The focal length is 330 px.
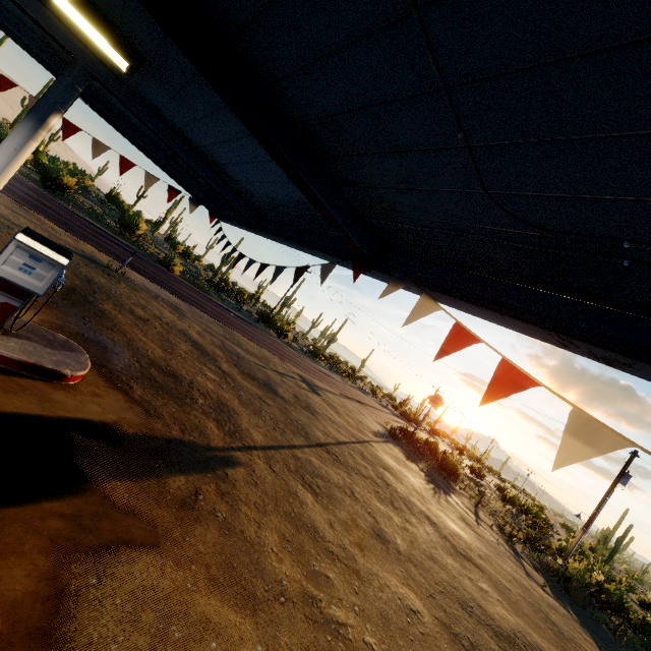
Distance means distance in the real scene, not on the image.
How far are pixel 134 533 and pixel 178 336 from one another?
8.33 meters

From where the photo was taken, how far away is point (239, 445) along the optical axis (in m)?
7.38

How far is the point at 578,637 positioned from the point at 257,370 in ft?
48.5

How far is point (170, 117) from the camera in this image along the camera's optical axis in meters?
4.71

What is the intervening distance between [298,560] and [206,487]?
1883 mm

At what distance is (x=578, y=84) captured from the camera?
1191 mm

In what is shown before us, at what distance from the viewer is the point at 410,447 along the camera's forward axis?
26.3 meters

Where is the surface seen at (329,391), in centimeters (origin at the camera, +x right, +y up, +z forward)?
(26, -473, 2348)

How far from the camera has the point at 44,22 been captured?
4137 millimetres

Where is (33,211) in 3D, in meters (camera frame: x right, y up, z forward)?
(-11.43, 4.47, 12.72)

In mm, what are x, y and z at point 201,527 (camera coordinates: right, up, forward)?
(-1713, -2799, 4512)

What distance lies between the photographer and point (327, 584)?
16.9ft

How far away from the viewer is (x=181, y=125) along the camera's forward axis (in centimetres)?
470

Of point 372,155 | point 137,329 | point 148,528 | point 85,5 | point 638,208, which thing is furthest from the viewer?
point 137,329

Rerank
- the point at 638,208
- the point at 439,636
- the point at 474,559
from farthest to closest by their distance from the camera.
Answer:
the point at 474,559, the point at 439,636, the point at 638,208

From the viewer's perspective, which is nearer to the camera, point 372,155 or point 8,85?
point 372,155

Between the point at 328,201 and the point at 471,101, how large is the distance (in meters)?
1.82

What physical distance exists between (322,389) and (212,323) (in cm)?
918

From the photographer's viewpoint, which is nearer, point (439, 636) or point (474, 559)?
point (439, 636)

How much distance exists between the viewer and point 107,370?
659cm

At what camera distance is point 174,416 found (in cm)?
666

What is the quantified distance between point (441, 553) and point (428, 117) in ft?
37.5

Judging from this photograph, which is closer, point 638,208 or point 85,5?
point 638,208
